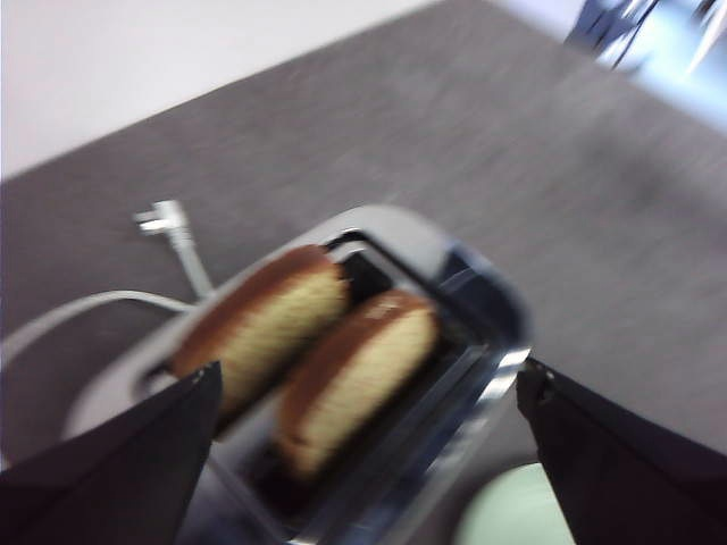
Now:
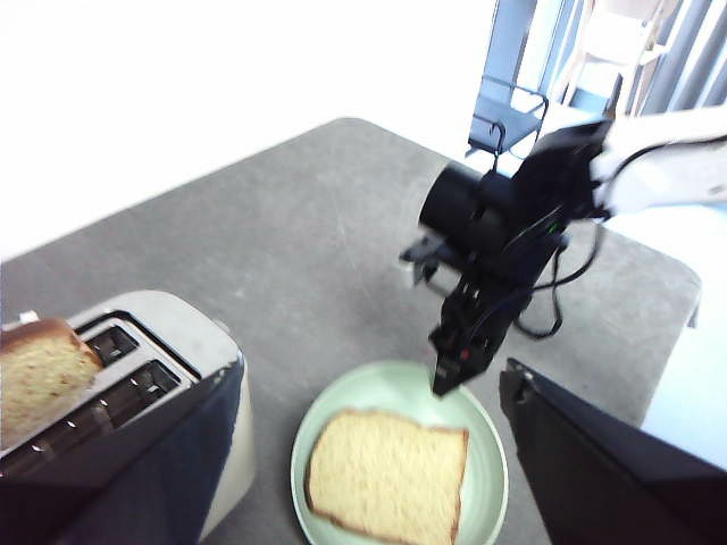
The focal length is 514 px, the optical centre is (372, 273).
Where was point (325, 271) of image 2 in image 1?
[482, 181]
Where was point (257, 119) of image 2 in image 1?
out of view
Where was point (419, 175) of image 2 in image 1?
[567, 71]
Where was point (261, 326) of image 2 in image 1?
hidden
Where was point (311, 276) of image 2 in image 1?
[467, 185]
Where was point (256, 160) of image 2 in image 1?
[379, 31]
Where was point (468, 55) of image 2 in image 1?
out of view
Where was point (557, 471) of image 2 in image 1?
on the gripper
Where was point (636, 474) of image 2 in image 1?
on the gripper
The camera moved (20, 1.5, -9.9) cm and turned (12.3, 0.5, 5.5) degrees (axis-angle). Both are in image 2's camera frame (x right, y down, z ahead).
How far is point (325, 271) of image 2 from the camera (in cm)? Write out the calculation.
In image 1: (482, 181)
Lens distortion: small
Corrected for the turn = (482, 181) rotated by (-12.3, -0.5, -5.5) degrees = (472, 283)
Shift in x = 472 - 325 = 147 px
Pixels from centre = 472 - 372 = 100 px
Depth = (focal length · move right - pixels from centre · move ahead) / shift = (514 · 20 - 100 · (-9.9)) / 147 = (10280 - (-990)) / 147 = 11270 / 147 = 76.7 cm
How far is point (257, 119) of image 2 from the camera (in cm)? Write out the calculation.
In image 1: out of view, so can't triangulate
Depth by eye ≈ 98.7 cm
